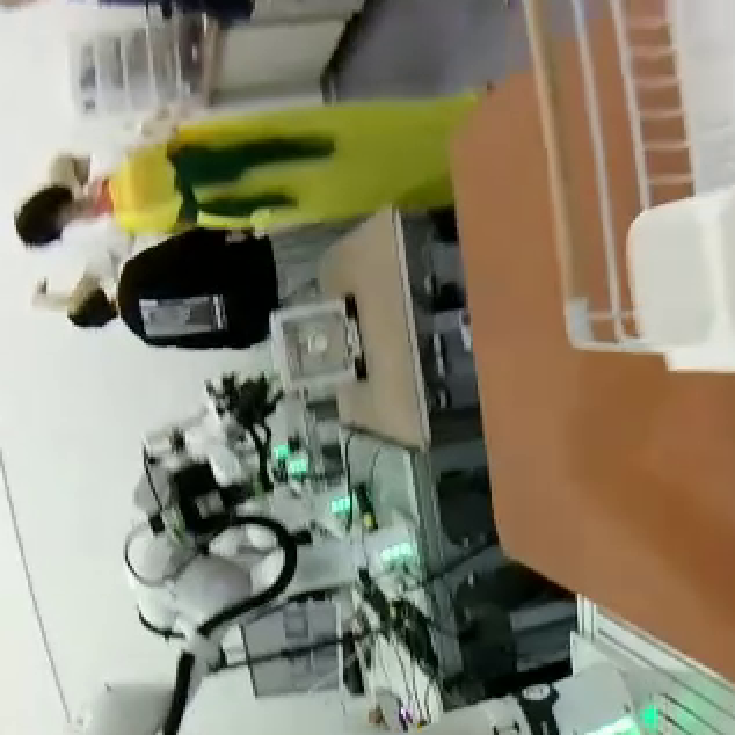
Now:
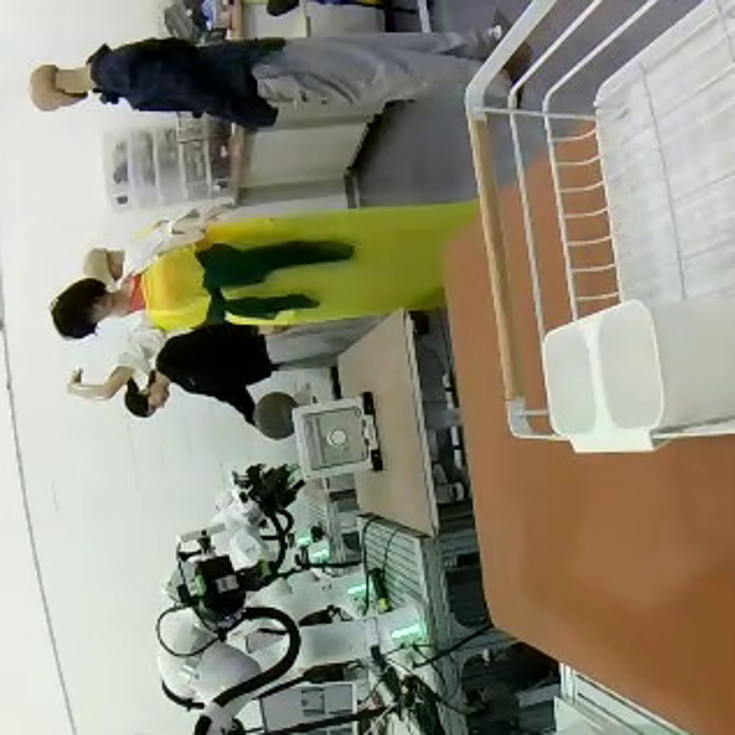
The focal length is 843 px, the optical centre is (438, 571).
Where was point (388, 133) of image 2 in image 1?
[367, 30]
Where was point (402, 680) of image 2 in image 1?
[390, 603]
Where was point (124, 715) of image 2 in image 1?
[99, 635]
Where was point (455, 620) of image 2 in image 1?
[447, 539]
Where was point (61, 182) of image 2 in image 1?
[25, 90]
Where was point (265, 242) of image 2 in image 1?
[240, 139]
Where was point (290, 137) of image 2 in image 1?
[265, 36]
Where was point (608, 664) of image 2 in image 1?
[655, 610]
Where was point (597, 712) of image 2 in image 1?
[621, 653]
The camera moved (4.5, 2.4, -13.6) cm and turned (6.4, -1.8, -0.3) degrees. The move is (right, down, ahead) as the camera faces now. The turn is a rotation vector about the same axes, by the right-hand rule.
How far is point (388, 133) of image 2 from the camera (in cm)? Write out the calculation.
In image 1: (367, 30)
Lens distortion: too large to triangulate
Depth by eye ≈ 481.2 cm
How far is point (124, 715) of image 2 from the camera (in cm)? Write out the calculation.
In image 1: (99, 635)
Lens distortion: too large to triangulate
Depth by eye ≈ 508.0 cm
